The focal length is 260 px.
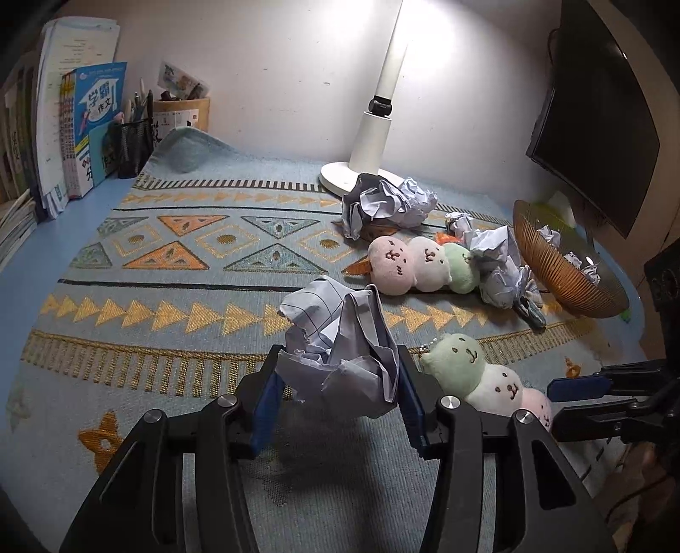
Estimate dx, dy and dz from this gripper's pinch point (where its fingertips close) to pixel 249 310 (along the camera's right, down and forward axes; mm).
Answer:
(-60, -17, 41)

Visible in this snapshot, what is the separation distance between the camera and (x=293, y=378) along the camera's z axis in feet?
0.305

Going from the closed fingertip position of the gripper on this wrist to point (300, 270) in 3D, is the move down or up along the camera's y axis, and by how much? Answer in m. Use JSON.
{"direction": "up", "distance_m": 0.046}

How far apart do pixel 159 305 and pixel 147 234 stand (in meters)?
0.103

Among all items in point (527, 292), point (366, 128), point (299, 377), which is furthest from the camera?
point (366, 128)

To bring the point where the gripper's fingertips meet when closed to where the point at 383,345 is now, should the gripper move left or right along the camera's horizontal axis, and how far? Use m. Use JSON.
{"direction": "right", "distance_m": 0.019}

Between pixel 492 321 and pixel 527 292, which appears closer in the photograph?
pixel 492 321

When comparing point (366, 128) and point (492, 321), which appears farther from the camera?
point (366, 128)

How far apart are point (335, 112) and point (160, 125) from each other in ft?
0.916

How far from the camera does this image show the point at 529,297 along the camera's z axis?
0.811 ft

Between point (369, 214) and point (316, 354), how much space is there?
169mm

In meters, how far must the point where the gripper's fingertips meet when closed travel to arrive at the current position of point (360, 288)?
0.089

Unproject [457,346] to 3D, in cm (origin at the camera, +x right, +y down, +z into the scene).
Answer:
(7.3, 3.7, 14.3)

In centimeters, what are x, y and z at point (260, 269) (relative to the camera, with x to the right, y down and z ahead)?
(-6.2, -1.2, 20.3)

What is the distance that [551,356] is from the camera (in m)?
0.193

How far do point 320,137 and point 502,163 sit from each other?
0.414 m

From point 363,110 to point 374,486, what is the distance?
482 mm

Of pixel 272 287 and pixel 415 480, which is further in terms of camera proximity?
pixel 272 287

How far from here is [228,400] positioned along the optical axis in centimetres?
7.4

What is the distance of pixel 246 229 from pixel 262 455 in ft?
0.653

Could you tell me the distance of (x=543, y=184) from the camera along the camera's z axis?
1.673 feet

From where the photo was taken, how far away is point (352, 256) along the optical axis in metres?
0.241

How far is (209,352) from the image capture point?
14.0 centimetres

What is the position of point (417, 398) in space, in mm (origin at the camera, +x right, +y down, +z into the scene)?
(27, 39, 79)

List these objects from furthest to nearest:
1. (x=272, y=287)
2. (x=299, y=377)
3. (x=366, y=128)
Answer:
(x=366, y=128), (x=272, y=287), (x=299, y=377)

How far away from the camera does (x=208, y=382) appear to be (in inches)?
4.98

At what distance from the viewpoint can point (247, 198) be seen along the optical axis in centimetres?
28.8
